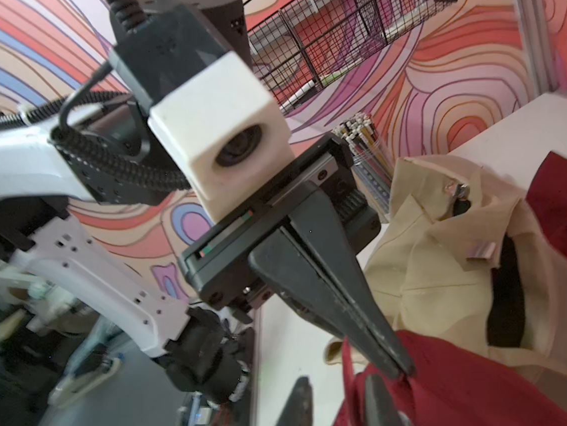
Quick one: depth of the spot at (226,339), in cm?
about 60.8 cm
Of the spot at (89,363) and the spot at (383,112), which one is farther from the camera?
the spot at (89,363)
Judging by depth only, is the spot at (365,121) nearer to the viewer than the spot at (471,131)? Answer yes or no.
yes
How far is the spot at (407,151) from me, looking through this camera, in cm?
about 72.2 cm
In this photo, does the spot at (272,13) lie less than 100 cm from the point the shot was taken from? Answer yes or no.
yes
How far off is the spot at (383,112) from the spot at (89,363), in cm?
about 82.9 cm
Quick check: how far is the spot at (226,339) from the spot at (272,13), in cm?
about 52.8 cm
